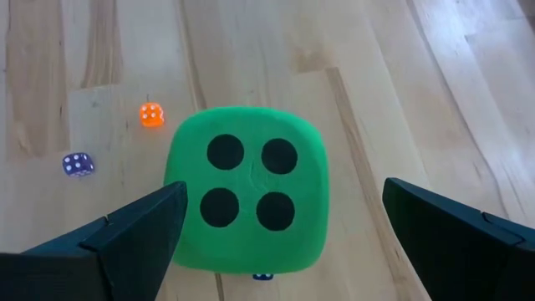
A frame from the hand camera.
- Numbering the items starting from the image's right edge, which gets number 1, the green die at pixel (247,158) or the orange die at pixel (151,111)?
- the green die
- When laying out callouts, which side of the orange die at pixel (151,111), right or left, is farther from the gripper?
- left
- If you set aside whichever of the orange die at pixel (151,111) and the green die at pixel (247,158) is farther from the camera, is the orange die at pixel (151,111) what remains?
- no
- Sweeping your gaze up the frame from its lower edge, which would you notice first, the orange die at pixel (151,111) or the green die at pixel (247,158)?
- the green die
